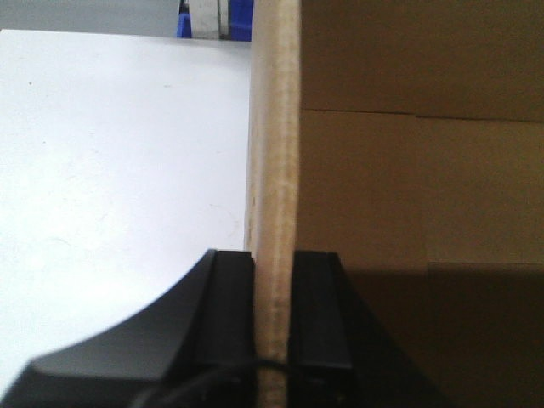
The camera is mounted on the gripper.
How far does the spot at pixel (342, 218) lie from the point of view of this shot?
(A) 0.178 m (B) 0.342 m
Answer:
B
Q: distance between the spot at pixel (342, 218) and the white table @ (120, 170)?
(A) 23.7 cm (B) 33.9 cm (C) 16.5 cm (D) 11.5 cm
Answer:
B
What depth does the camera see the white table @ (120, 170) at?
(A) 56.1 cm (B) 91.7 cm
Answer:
A
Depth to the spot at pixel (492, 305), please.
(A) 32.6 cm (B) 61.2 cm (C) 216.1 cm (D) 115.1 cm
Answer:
A
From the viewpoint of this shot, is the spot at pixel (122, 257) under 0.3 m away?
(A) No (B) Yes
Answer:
A
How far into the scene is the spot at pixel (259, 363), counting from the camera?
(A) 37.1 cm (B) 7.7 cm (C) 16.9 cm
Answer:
B
